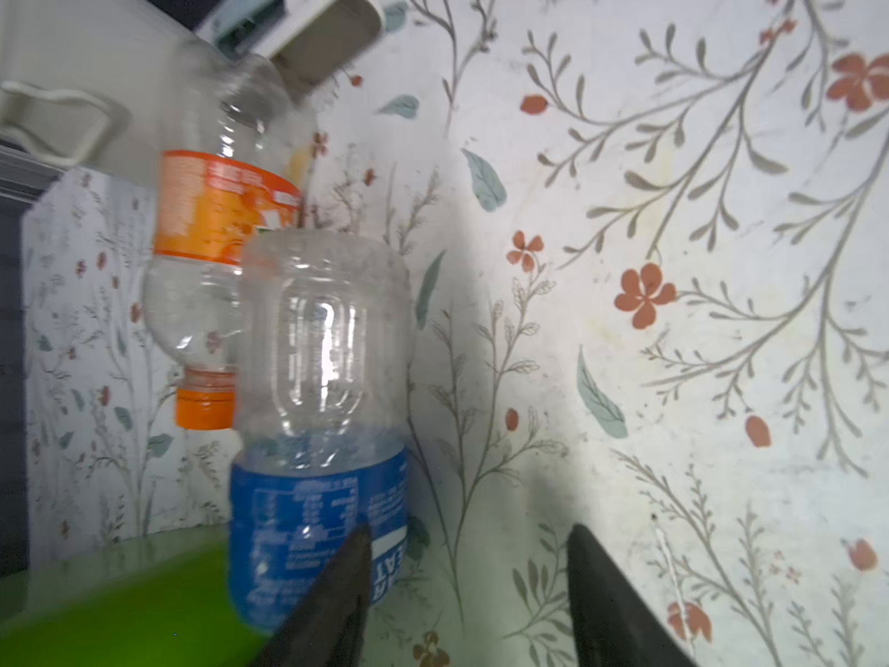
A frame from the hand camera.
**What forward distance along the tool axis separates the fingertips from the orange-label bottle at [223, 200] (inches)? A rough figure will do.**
Roughly 4 in.

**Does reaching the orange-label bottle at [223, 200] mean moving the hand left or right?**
Left.

